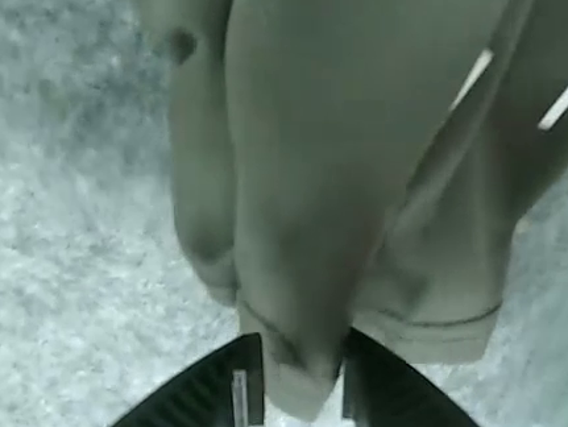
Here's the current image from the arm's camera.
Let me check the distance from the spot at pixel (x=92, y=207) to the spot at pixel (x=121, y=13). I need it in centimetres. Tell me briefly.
I'd say 4.5 centimeters.
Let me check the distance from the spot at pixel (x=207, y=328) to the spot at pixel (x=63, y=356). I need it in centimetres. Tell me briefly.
I'd say 3.9 centimeters.
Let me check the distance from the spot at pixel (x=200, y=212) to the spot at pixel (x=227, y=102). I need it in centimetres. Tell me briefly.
I'd say 2.9 centimeters.
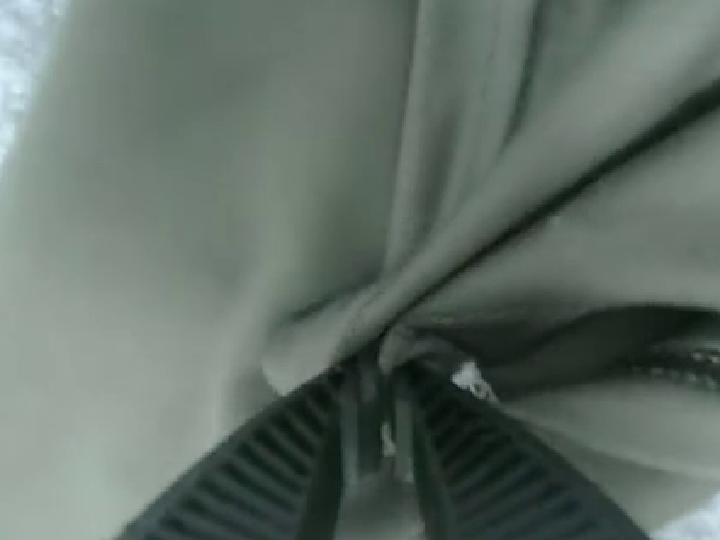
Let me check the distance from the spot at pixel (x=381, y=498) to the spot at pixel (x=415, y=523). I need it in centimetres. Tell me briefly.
I'd say 0.9 centimeters.
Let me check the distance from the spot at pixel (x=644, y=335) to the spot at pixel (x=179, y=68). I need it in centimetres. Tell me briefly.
I'd say 9.2 centimeters.
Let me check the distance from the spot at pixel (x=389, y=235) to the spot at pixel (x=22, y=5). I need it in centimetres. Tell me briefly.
I'd say 7.2 centimeters.
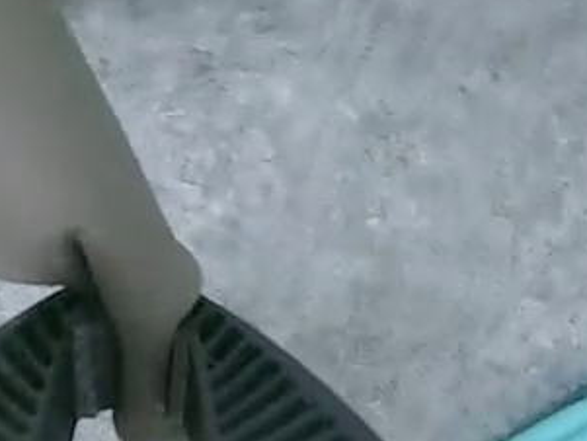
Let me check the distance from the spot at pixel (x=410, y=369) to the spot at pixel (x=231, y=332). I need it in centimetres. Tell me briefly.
I'd say 16.7 centimeters.
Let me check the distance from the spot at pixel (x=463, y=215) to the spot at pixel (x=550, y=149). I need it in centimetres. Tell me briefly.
I'd say 3.3 centimeters.
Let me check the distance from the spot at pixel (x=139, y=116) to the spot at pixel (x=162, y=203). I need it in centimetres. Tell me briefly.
I'd say 2.6 centimeters.
